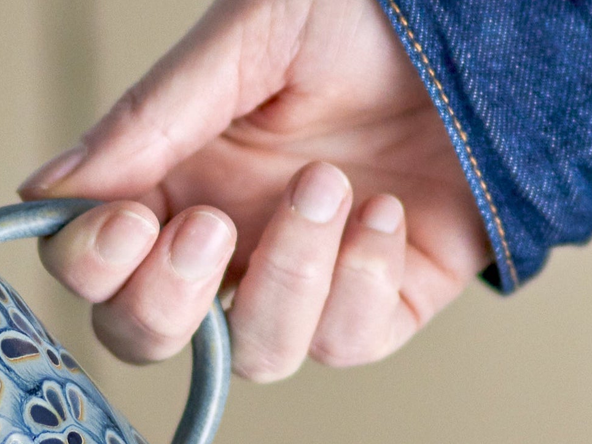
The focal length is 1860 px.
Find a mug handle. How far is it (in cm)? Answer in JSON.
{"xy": [203, 339], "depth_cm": 41.0}
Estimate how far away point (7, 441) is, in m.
0.340
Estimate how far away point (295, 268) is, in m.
0.432
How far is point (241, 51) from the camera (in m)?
0.448
